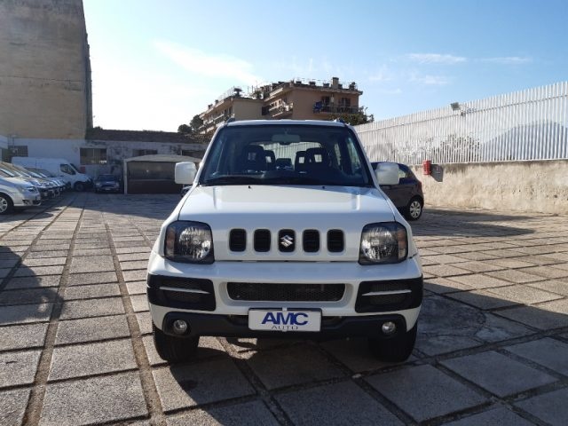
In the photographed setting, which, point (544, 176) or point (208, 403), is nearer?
point (208, 403)

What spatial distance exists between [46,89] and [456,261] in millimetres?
41902

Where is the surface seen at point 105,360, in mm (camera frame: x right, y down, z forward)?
(-1226, 1013, 3041)

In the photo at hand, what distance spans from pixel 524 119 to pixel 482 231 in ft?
19.3

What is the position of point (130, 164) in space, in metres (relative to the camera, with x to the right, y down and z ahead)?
(-9.52, -2.99, 27.42)

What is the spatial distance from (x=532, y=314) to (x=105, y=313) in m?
3.88

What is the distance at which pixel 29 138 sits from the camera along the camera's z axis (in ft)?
123

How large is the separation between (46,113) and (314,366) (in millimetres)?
42305

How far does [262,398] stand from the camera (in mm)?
2570

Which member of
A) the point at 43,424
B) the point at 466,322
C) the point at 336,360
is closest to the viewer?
the point at 43,424

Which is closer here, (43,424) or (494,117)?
(43,424)

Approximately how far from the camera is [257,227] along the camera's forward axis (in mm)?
2566

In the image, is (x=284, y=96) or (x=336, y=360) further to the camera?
(x=284, y=96)

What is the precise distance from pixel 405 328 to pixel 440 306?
6.05 ft

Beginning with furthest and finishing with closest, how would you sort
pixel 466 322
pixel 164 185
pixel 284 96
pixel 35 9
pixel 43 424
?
pixel 284 96, pixel 35 9, pixel 164 185, pixel 466 322, pixel 43 424

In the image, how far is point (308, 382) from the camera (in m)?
2.76

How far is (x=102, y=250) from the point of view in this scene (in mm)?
7129

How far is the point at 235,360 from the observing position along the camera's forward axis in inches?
120

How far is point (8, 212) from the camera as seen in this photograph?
12.9 m

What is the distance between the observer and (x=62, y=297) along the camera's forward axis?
4.48 metres

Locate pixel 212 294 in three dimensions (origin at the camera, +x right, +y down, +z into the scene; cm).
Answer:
(-40, 46, 251)

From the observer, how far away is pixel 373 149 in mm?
19734

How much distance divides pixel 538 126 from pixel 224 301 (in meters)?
13.5
